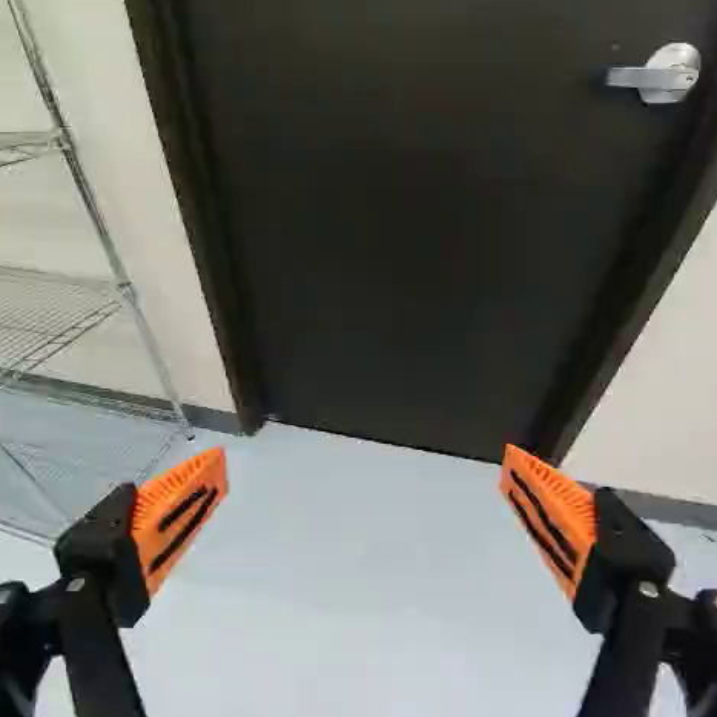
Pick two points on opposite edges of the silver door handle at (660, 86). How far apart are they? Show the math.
Real size ≈ 7.3 cm
Opposite edges: (649, 60), (667, 102)
Apparent size = √((667 - 649)² + (102 - 60)²) = 46 px
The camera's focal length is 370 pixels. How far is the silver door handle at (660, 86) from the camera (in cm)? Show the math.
Distance = focal length · real size / apparent size = 370 · 7.3 / 46 = 58.7 cm
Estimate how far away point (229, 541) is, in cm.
97.9
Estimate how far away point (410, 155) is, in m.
0.72
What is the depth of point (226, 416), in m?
1.25
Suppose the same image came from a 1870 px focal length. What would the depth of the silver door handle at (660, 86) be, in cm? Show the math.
Distance = focal length · real size / apparent size = 1870 · 7.3 / 46 = 296.8 cm
